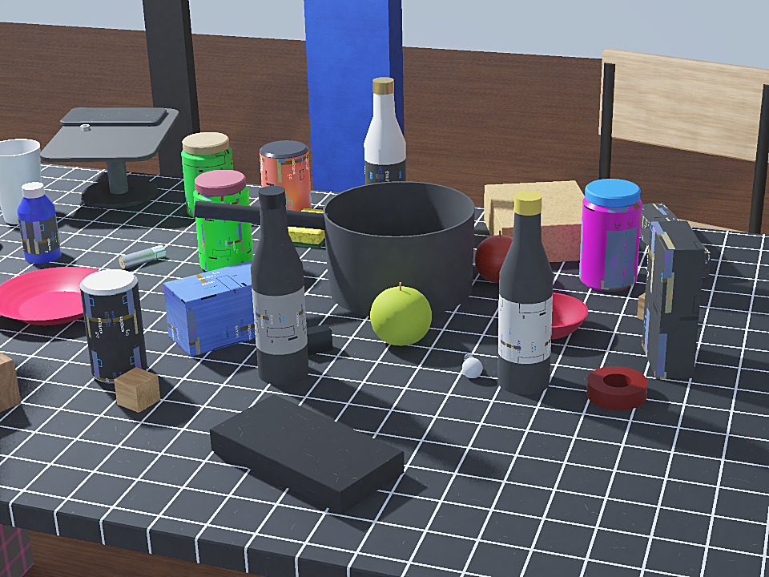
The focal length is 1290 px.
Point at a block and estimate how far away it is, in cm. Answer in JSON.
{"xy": [137, 389], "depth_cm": 144.8}
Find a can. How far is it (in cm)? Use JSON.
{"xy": [113, 324], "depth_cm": 148.6}
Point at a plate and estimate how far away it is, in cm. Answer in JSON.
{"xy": [45, 296], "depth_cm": 174.1}
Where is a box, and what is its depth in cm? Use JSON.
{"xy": [308, 453], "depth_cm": 132.4}
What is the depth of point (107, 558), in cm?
269.5
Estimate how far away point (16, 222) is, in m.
1.99
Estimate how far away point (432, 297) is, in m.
1.66
